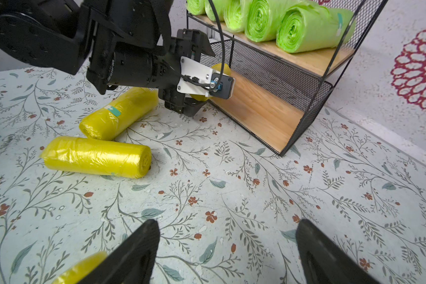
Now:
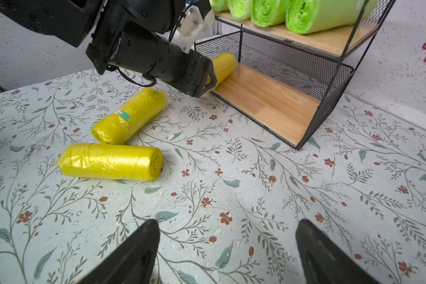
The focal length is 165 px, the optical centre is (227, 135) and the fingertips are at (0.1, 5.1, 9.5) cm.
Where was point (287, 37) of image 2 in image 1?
[276, 54]
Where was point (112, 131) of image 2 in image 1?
[101, 126]
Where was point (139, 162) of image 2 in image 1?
[128, 159]
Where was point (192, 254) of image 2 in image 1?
[178, 250]
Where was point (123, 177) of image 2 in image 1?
[110, 173]
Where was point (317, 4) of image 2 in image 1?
[304, 29]
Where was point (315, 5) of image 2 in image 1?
[302, 29]
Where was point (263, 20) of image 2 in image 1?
[256, 36]
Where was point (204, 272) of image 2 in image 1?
[188, 266]
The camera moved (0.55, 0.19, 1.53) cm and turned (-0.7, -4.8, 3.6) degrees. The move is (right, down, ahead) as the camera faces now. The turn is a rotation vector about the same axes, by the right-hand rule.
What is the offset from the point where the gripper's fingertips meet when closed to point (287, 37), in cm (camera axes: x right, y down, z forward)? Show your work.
Same point in image 1: (276, 54)
Lens distortion: small
With the camera's turn undone = (276, 54) rotated by (0.7, 4.8, -3.6) degrees = (286, 46)
Parallax in y = 46 − 37 = 9 px, too small to triangulate
Estimated depth ≈ 22.8 cm
Right of the camera ≈ 8.3 cm
Down from the camera ≈ -12.6 cm
From the fingertips = (right, down, depth) − fingertips = (8.3, -12.6, 22.8) − (0.1, 5.1, 9.5) = (8.2, -17.7, 13.3) cm
Would the fingertips close on that exact spot? no
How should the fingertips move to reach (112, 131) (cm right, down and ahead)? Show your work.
Same point in image 1: (101, 126)
Lens distortion: small
With the camera's turn undone = (101, 126) rotated by (0.7, 4.8, -3.6) degrees = (121, 132)
Parallax in x = 121 − 112 = 9 px, too small to triangulate
Estimated depth ≈ 27.2 cm
Right of the camera = (x − centre x) × depth / focal length = (112 − 227) × 27.2 / 165 = -19.0 cm
Down from the camera = (y − centre y) × depth / focal length = (131 − 135) × 27.2 / 165 = -0.7 cm
From the fingertips = (right, down, depth) − fingertips = (-19.0, -0.7, 27.2) − (0.1, 5.1, 9.5) = (-19.1, -5.8, 17.7) cm
Would the fingertips close on that exact spot? no
